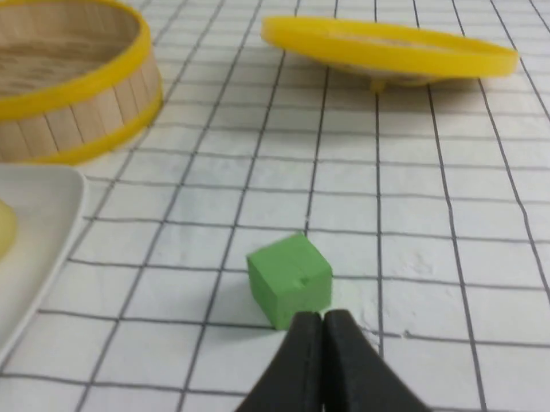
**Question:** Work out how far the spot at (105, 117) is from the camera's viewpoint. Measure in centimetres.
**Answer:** 39.6

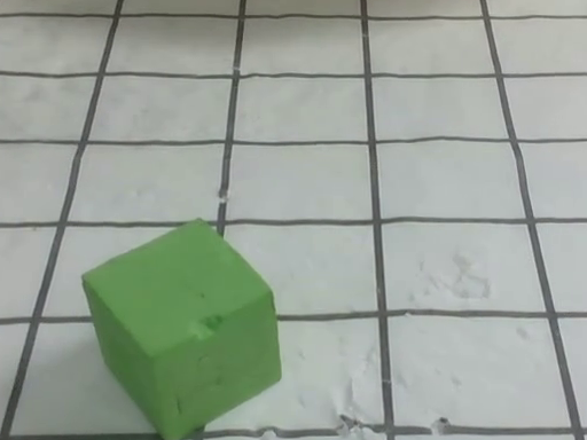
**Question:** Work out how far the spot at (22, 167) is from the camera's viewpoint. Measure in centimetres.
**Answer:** 33.0

